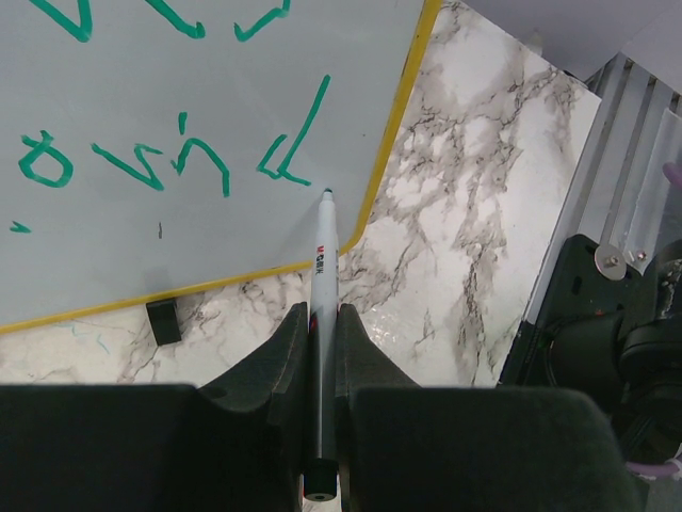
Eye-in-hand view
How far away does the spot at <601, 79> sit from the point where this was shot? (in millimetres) 414 mm.
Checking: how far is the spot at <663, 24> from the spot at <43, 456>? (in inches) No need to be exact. 20 in.
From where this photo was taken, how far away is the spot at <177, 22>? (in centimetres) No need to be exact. 12 cm.
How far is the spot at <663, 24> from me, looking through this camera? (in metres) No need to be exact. 0.37 m.
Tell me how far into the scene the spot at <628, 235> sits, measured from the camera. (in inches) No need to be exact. 14 in.
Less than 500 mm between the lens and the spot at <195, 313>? Yes.
